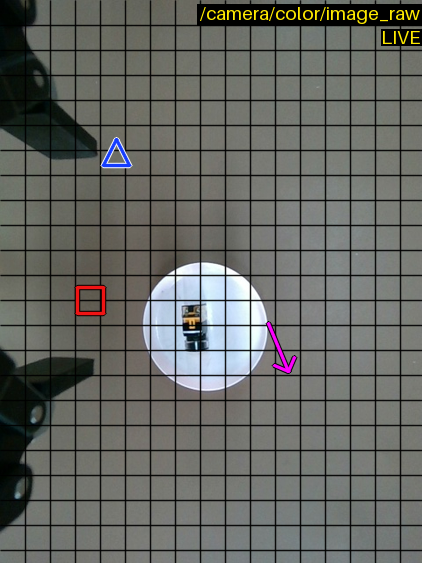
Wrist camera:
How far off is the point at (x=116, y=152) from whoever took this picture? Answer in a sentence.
The depth of the point at (x=116, y=152) is 54.0 cm.
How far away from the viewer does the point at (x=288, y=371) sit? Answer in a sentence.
From the viewpoint of this photo, the point at (x=288, y=371) is 48.0 cm away.
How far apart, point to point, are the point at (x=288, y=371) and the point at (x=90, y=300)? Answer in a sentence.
The estimated distance from the point at (x=90, y=300) to the point at (x=288, y=371) is 32.5 cm.
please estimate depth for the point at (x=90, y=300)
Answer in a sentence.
The point at (x=90, y=300) sits 54.7 cm from the camera.
